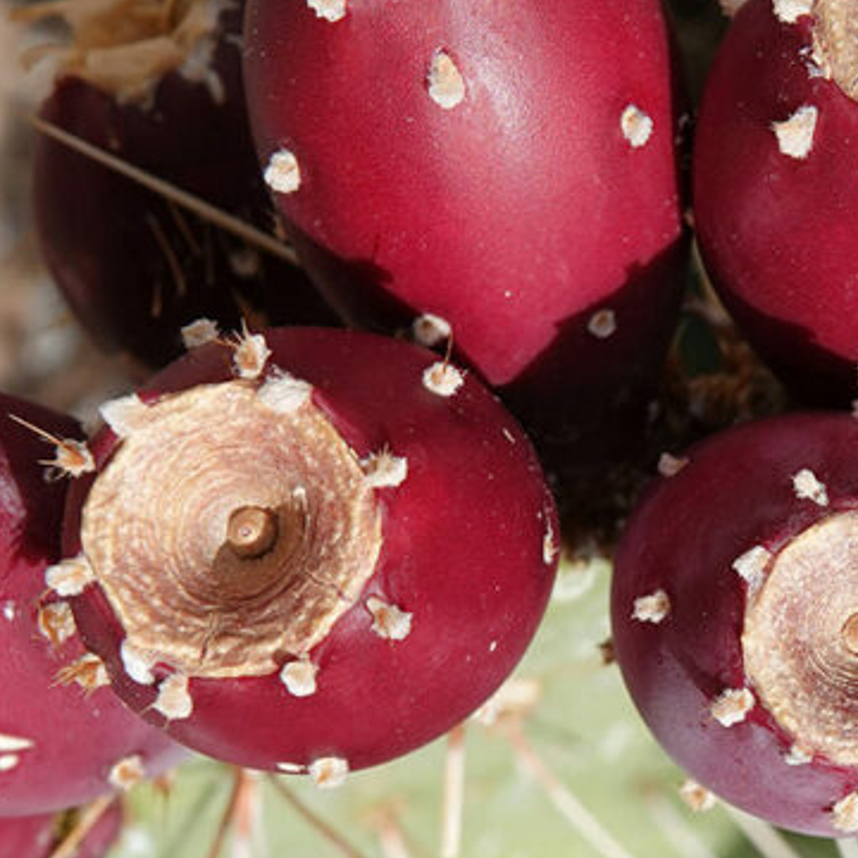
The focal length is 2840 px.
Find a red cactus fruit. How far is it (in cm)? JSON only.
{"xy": [475, 101], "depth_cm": 25.7}
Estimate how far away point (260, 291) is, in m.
0.31
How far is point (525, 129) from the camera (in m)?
0.26
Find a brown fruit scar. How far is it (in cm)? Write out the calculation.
Pixel: (229, 532)
Opposite edges: (96, 580), (368, 480)
Size in the image = √((368 - 96)² + (580 - 480)²) = 290 px
Real size ≈ 2.5 cm
Distance from the camera = focal length · real size / size in the image = 2840 · 2.5 / 290 = 24.5 cm
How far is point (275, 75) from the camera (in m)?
0.26
